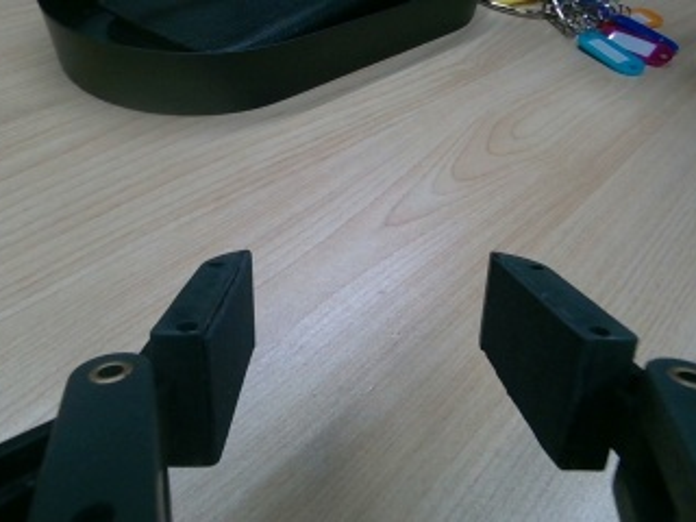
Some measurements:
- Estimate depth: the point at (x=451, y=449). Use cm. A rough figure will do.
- 13 cm
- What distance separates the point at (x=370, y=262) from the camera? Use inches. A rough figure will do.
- 7 in
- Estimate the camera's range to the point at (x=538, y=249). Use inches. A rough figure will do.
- 8 in
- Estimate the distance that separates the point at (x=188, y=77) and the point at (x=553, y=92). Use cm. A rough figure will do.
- 20 cm
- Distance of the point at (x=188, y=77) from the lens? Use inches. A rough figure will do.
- 8 in
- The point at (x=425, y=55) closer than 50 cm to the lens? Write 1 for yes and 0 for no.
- 1
